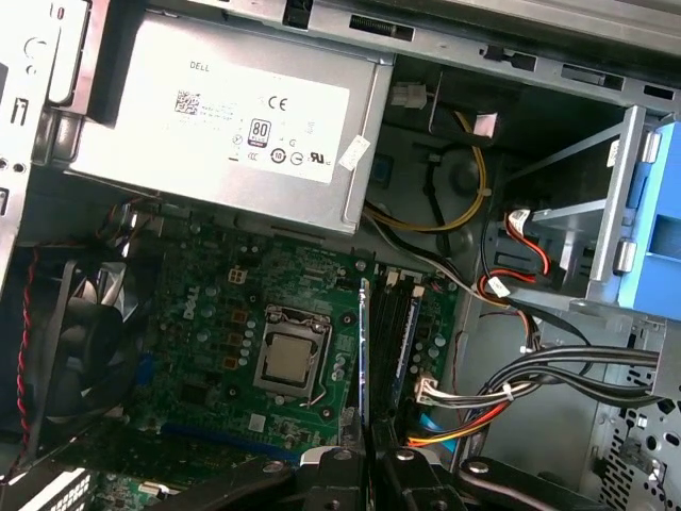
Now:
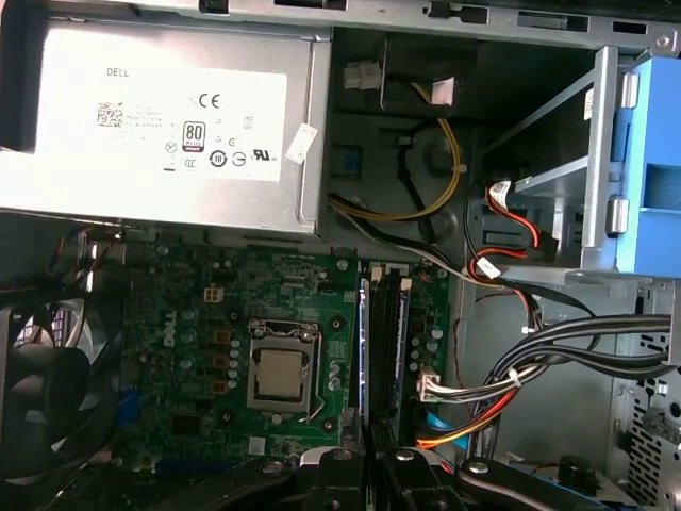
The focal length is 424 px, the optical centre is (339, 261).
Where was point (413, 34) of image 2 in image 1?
[467, 70]
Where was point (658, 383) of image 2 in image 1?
[638, 416]
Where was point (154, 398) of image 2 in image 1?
[168, 365]
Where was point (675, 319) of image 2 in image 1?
[662, 356]
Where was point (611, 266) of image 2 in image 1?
[613, 300]
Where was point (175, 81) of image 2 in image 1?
[249, 81]
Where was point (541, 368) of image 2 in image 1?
[533, 386]
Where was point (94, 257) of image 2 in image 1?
[133, 225]
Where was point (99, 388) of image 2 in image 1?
[125, 347]
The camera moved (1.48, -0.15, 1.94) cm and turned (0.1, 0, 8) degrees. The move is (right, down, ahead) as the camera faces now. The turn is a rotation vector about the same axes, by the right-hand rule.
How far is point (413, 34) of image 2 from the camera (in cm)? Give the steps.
Match in image 1: (467, 70)
Lens distortion: small
Without the rotation = (467, 70) rotated by (-0.1, 0, -8) degrees = (439, 55)
Disparity in x = 439 − 413 = 26 px
Pixels from centre = 439 − 339 = 100 px
Depth = (focal length × move right − pixels from centre × move ahead) ÷ disparity = (424 × 1.48 − 100 × 1.94) ÷ 26 = (627.52 − 194) ÷ 26 = 433.52 ÷ 26 = 16.7 cm
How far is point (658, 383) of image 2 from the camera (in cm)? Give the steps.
Match in image 1: (638, 416)
Lens distortion: small
Without the rotation = (638, 416) rotated by (-0.1, 0, -8) degrees = (657, 374)
Disparity in y = 374 − 383 = -9 px, too small to triangulate
Depth ≈ 29.0 cm
